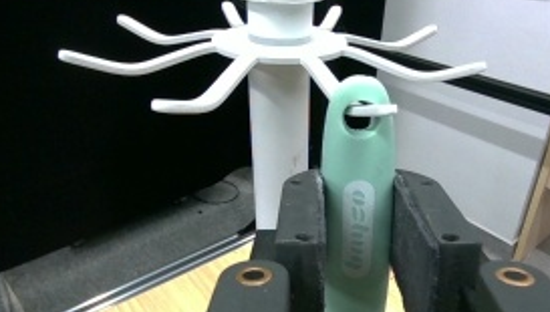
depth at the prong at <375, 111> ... 0.09 m
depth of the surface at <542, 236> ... 1.58 m
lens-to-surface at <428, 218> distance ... 0.08 m
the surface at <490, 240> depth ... 1.54 m
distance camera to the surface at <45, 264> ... 1.63 m
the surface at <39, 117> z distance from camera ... 1.25 m
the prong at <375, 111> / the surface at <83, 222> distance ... 1.52 m
